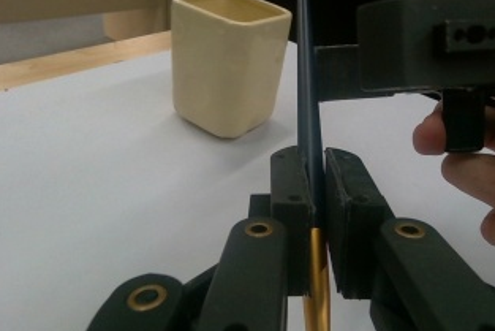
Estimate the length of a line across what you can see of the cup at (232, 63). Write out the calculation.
Physical span ~ 9.7 cm
Endpoints: (173, 54), (281, 72)
Span in the image = sqrt((281 - 173)**2 + (72 - 54)**2) = 109 px
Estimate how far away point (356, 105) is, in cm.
43.7
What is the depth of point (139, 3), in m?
1.628
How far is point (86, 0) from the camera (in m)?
1.447
